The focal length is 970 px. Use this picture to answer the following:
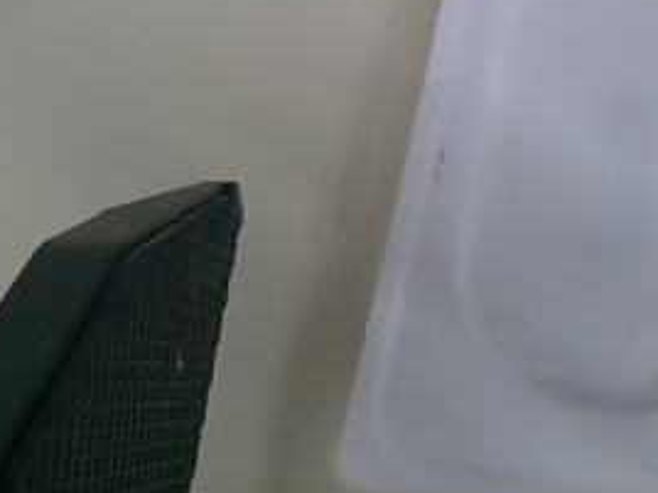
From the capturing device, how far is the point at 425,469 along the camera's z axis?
165mm

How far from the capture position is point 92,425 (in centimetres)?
7.1

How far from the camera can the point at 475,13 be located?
221 mm

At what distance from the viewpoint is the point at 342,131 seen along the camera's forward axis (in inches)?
8.15

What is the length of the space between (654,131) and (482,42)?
0.045 meters

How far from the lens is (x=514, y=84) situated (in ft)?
0.686

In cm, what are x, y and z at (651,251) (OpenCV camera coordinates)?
(6.3, 0.1, 18.5)

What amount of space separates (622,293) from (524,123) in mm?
44

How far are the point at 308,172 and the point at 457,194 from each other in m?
0.031

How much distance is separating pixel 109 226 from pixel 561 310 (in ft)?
0.373

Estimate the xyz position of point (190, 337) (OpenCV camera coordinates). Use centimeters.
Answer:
(-1.2, 0.8, 9.0)

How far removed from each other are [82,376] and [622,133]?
156 millimetres

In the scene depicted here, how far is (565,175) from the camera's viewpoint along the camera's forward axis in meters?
0.196

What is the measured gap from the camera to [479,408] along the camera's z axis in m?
0.171

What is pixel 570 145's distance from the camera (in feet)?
0.655

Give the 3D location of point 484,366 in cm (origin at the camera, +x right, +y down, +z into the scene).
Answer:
(2.8, 2.2, 17.6)

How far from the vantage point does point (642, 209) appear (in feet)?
0.623
